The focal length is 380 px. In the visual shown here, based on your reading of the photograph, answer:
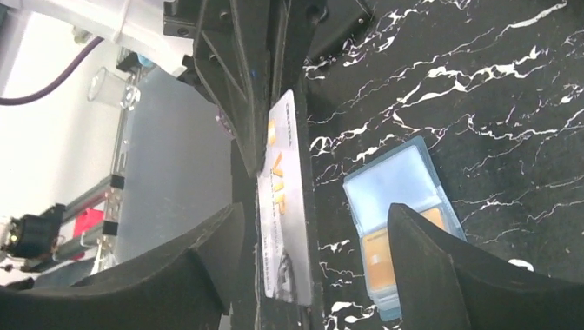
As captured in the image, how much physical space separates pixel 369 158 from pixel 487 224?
15.0 centimetres

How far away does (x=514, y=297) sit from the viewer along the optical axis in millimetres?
50

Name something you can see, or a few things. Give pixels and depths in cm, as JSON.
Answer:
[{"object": "pale credit card", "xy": [285, 202], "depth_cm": 16.1}]

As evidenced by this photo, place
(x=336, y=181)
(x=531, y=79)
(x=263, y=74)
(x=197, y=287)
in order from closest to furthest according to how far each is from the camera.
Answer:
(x=197, y=287)
(x=263, y=74)
(x=531, y=79)
(x=336, y=181)

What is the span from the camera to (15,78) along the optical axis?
2235 mm

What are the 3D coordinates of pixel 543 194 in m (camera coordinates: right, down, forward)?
(0.208, 0.025, 0.295)

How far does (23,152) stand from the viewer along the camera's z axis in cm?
187.1

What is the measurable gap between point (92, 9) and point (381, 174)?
1.172ft

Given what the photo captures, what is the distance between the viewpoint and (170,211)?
2.295 ft

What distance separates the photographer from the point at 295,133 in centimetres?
15.6

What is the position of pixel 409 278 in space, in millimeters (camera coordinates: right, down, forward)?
(35, 33, 109)

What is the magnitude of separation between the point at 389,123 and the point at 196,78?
251mm

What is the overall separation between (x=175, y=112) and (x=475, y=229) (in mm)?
651

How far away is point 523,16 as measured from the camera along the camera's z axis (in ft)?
1.149

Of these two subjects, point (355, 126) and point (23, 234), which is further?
point (23, 234)

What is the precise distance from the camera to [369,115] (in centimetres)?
44.7

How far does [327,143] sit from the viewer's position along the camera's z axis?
1.579 ft

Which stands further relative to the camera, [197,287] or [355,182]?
[355,182]
